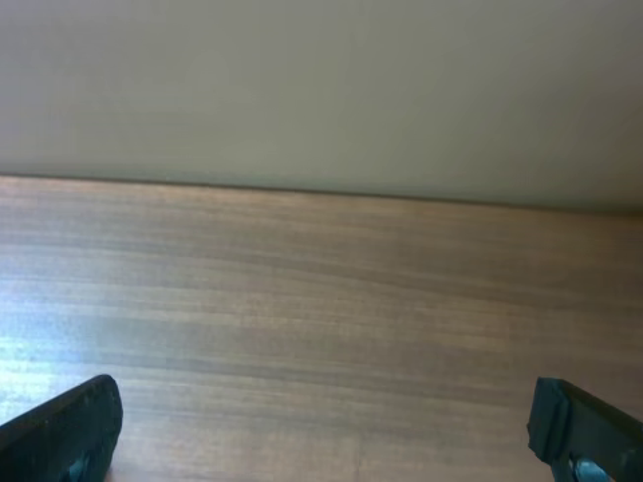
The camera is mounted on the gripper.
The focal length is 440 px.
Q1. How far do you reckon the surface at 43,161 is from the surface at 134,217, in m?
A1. Straight line: 0.139 metres.

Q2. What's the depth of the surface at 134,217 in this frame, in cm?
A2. That's 54.8 centimetres.

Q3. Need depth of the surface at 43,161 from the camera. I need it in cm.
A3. Maybe 55.6 centimetres.

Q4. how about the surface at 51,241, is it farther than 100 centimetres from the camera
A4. no

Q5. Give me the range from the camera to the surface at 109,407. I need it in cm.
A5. Somewhere near 9.1 centimetres.

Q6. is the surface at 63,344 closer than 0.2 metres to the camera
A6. no

